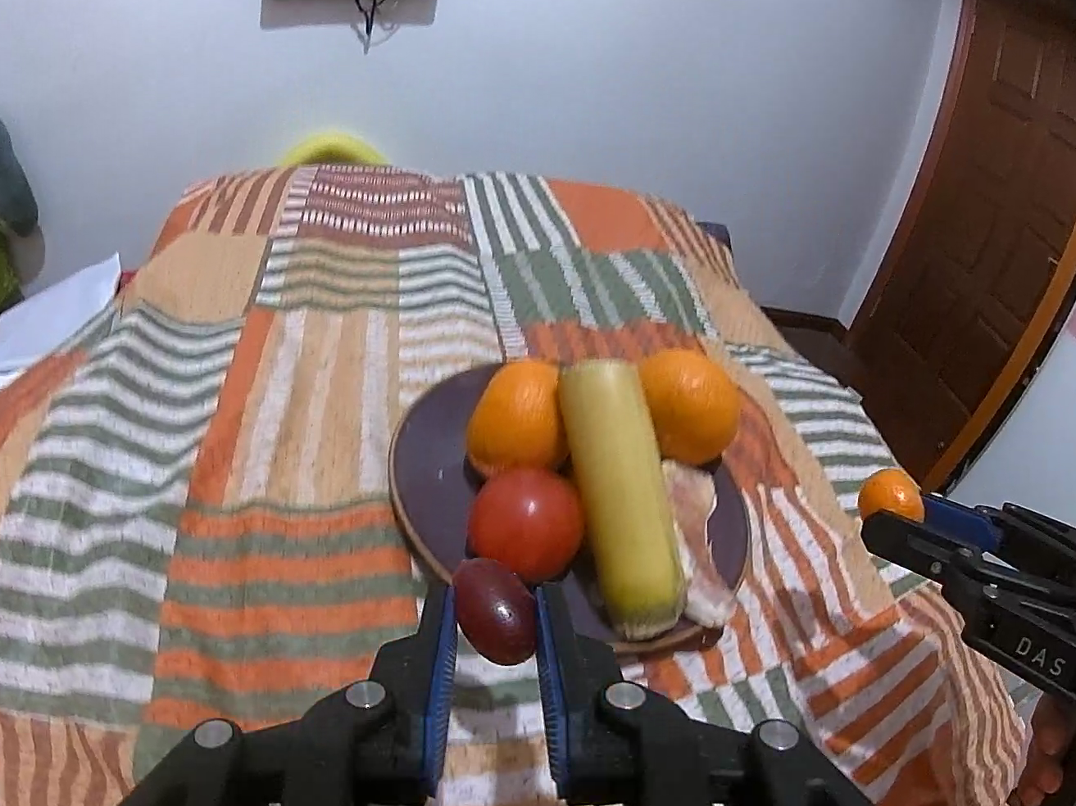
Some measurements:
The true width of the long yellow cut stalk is 0.033 m.
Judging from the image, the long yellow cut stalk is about 0.111 m long.
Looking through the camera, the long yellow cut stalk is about 0.194 m away.
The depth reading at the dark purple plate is 0.243 m.
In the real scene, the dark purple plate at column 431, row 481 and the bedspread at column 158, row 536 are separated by 0.136 m, point to point.
